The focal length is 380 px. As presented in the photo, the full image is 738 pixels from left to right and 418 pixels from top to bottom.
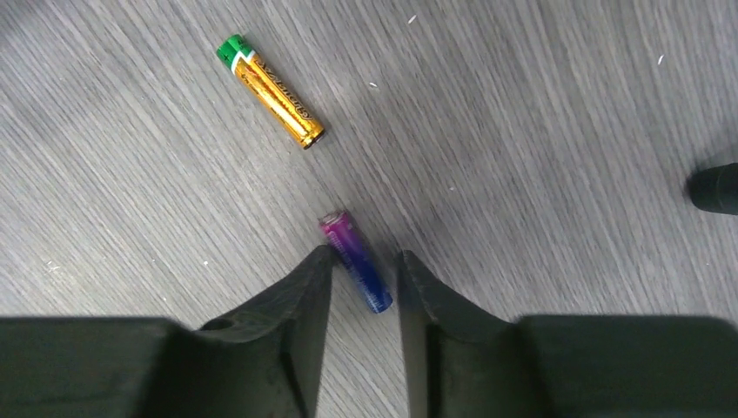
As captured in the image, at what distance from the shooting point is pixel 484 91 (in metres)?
0.13

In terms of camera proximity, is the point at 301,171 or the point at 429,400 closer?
the point at 429,400

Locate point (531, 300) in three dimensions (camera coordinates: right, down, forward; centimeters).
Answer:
(6.8, 3.9, 16.0)

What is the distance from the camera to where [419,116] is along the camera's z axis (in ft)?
0.45

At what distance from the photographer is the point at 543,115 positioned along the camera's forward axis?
137mm

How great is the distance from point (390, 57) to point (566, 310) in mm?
128

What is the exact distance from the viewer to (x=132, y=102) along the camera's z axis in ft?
0.44

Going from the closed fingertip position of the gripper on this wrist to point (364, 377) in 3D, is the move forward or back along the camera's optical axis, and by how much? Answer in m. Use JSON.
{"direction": "forward", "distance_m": 0.022}

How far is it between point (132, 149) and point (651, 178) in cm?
19.7

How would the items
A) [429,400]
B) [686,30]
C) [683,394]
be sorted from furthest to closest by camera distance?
[686,30] → [429,400] → [683,394]

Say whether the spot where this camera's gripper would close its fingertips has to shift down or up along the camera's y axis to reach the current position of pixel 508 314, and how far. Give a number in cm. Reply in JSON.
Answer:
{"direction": "down", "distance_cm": 2.8}

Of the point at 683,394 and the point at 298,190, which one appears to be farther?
the point at 298,190

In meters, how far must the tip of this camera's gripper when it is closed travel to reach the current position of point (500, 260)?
0.06

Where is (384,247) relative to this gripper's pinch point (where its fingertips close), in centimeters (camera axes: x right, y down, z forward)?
(0.8, -0.2, 0.2)

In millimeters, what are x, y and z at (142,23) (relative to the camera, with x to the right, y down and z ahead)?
(-77, -63, 126)

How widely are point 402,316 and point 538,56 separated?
101mm

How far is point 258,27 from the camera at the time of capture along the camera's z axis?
12.6cm

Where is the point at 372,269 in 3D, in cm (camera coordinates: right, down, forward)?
(0.0, 2.4, 15.0)

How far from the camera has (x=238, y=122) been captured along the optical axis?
136 millimetres

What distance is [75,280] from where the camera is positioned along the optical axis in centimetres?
15.5

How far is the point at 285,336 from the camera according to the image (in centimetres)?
7.0

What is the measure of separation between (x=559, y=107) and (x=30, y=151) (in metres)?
0.20

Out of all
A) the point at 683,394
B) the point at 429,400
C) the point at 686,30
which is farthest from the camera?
the point at 686,30

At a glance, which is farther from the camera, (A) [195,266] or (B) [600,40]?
(A) [195,266]

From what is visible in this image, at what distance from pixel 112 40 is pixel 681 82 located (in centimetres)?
20.0

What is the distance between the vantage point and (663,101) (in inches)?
5.33

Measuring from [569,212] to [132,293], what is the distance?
18.2 cm
